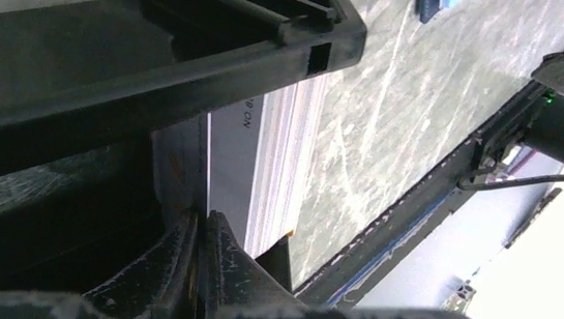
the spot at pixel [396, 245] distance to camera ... 0.466 m.
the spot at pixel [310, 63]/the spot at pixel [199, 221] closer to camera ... The spot at pixel [310, 63].
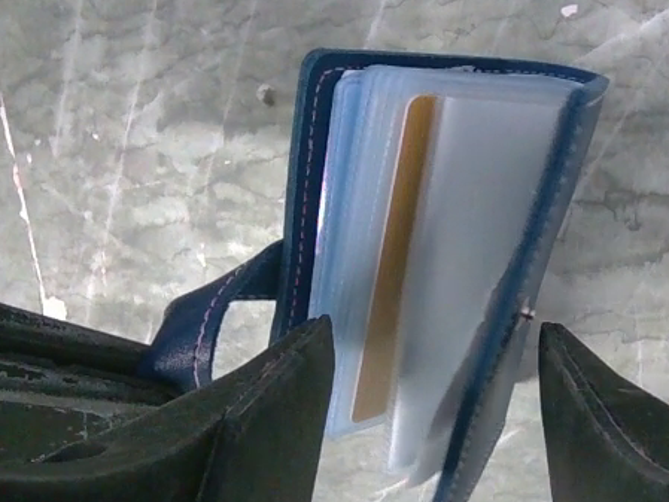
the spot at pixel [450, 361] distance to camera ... 0.147 m.
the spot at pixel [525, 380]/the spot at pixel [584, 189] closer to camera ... The spot at pixel [584, 189].
